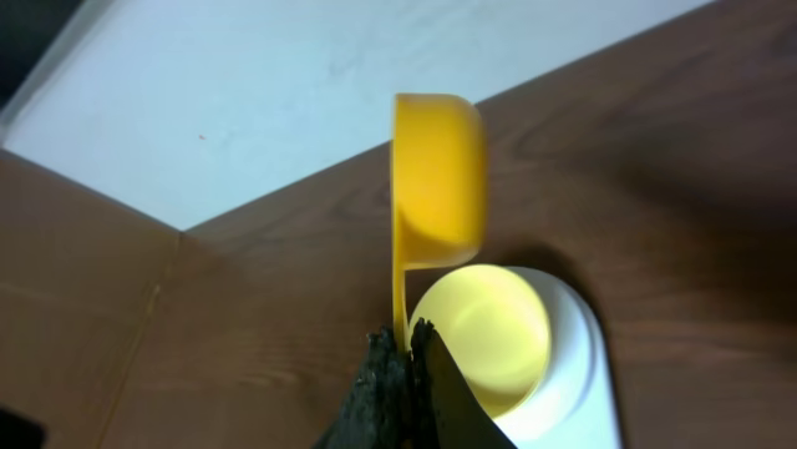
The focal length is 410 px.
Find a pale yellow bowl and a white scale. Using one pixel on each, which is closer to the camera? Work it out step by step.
Pale yellow bowl: pixel (482, 307), depth ~ 35.4 cm
White scale: pixel (565, 418), depth ~ 29.7 cm
Depths: 29.7 < 35.4
Answer: white scale
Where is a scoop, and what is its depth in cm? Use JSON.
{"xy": [438, 150], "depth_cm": 10.6}
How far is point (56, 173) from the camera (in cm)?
76.7
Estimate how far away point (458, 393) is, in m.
0.067
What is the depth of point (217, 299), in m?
0.706
